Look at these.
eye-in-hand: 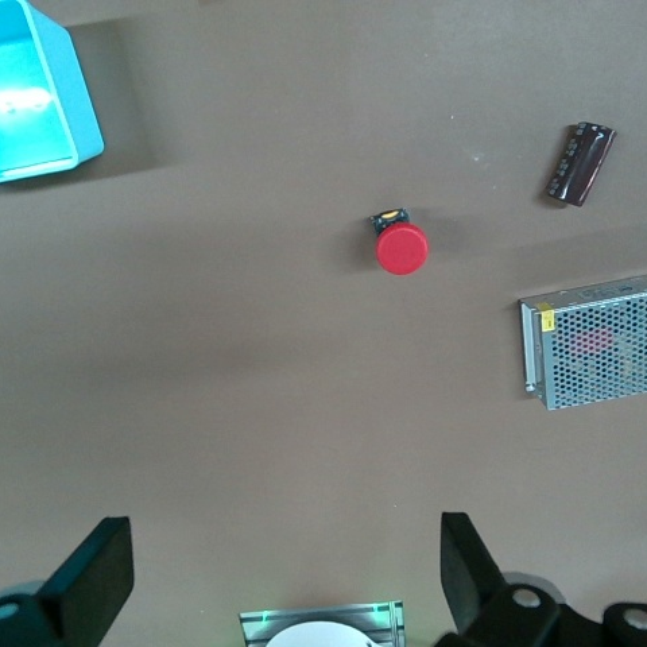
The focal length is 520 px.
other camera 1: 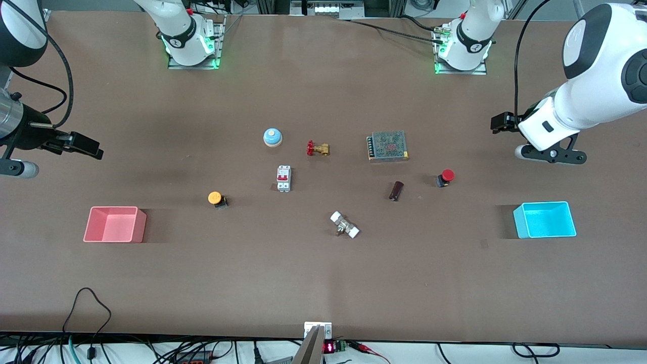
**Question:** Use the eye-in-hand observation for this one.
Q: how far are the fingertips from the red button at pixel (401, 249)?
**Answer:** 0.259 m

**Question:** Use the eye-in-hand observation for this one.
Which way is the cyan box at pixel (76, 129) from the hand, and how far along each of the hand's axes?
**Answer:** Left 0.166 m; up 0.187 m; forward 0.222 m

